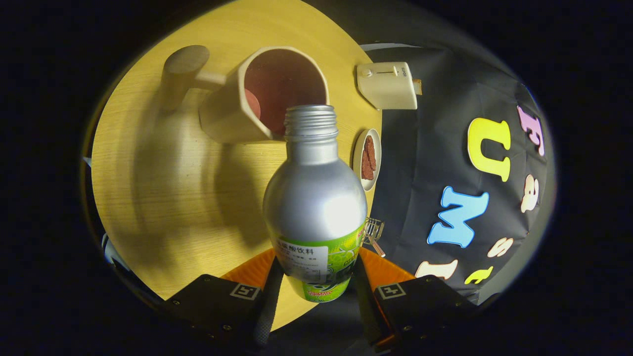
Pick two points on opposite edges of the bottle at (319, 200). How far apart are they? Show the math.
True size ≈ 5.8 cm
Endpoints: (264, 219), (362, 187)
Size in pixels = √((362 − 264)² + (219 − 187)²) = 103 px
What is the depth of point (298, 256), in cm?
8.6
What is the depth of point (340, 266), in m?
0.095
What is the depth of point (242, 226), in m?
0.222
